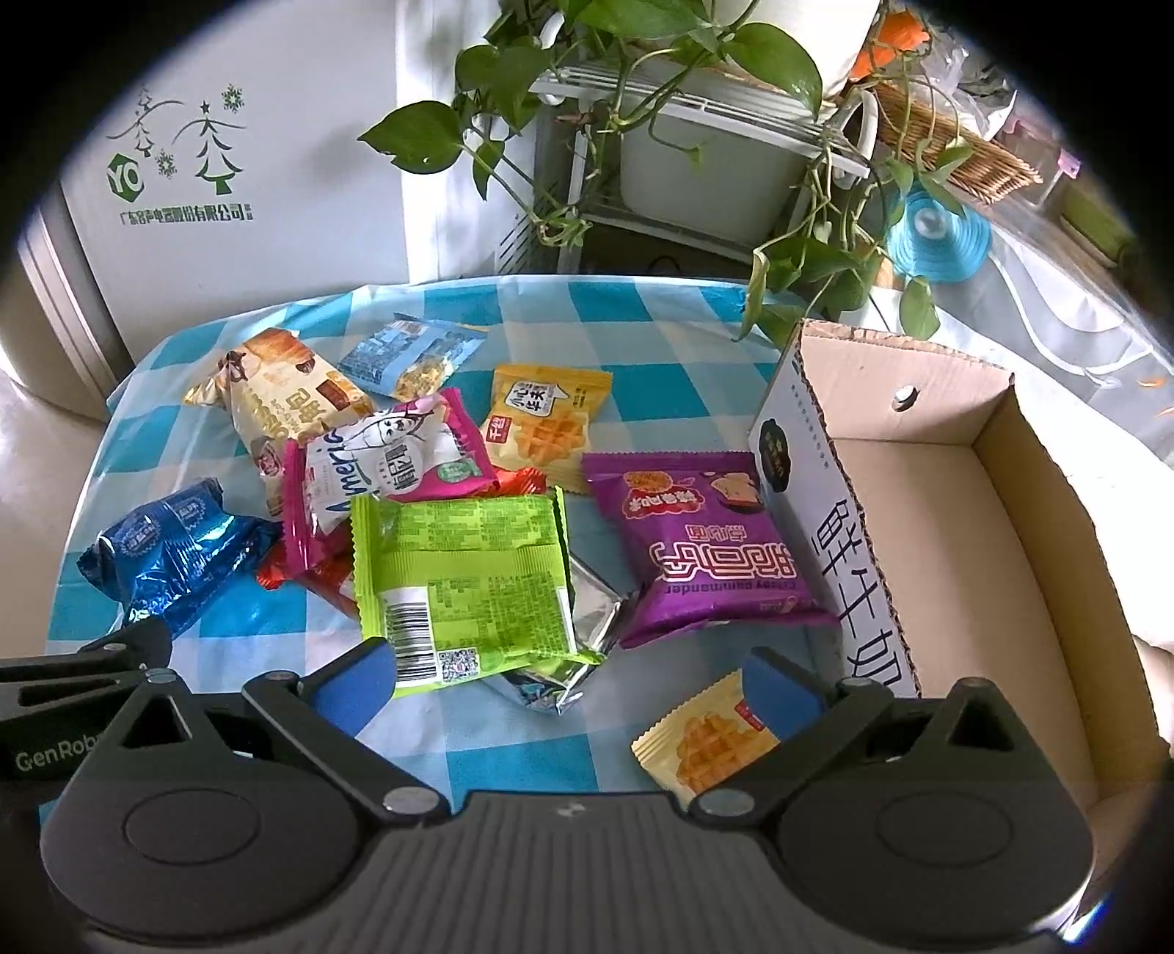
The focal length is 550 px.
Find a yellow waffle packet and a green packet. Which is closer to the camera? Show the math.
Yellow waffle packet: at (547, 422), depth ~ 27.7 cm
Green packet: at (461, 579), depth ~ 17.6 cm
Comparison: 17.6 < 27.7
Closer: green packet
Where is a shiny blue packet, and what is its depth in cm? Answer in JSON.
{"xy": [172, 547], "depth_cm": 16.9}
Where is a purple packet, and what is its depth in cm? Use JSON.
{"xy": [704, 551], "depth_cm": 21.0}
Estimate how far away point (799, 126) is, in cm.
28.0
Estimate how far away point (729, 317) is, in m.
0.403
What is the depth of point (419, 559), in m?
0.172
